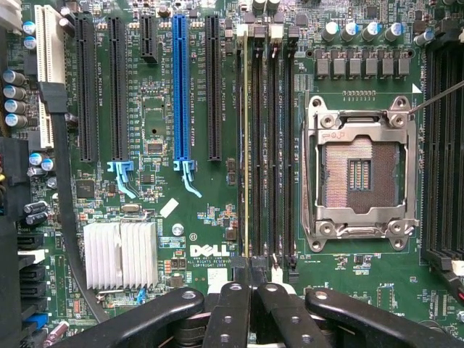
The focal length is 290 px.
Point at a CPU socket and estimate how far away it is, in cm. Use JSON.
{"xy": [360, 174], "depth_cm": 18.8}
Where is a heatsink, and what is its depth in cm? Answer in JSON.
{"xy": [121, 254], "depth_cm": 18.6}
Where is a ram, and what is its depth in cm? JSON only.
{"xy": [246, 144], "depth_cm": 18.5}
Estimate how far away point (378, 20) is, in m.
0.19
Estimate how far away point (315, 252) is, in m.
0.19
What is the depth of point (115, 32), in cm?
17.9
